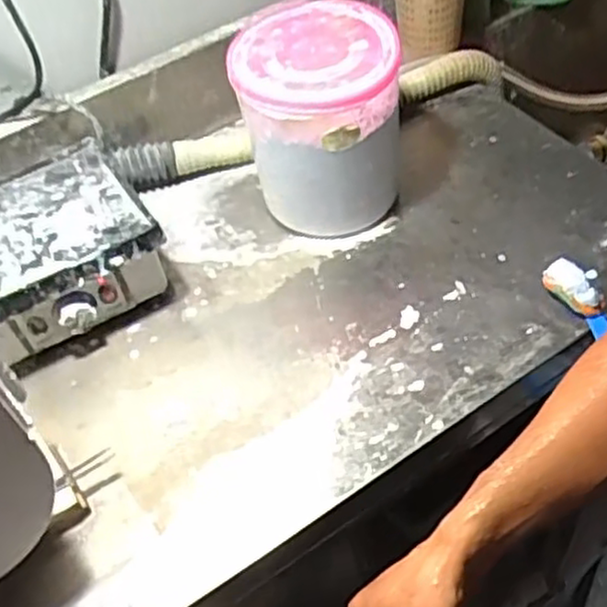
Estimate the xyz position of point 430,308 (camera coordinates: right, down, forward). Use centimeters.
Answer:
(12.4, 0.8, 71.4)

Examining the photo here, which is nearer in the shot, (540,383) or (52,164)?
(540,383)

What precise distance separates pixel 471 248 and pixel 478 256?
0.014 metres

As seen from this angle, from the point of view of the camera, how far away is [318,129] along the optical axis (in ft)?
2.257

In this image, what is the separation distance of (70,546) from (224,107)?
1.815ft

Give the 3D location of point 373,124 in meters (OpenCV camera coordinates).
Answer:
(0.067, -0.158, 0.714)

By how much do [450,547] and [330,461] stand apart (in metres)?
0.168

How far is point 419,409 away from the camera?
63.2 cm

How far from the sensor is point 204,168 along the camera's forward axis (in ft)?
2.883

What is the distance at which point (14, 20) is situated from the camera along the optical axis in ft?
2.423

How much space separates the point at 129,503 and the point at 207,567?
92 mm

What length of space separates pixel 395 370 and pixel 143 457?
23.6cm

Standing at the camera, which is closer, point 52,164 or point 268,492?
point 268,492

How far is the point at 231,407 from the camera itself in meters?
0.664

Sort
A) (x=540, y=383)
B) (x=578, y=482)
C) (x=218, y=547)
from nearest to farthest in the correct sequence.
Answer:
1. (x=578, y=482)
2. (x=218, y=547)
3. (x=540, y=383)

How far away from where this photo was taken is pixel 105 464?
2.071ft

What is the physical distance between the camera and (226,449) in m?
0.636

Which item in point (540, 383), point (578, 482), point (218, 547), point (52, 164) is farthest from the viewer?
point (52, 164)

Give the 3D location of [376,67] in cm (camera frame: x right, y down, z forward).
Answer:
(6.8, -20.1, 69.6)

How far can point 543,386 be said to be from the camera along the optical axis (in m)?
0.674

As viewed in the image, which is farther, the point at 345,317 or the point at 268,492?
the point at 345,317

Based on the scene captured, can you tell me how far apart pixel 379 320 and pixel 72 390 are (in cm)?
29.5

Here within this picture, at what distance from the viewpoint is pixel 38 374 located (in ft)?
2.334
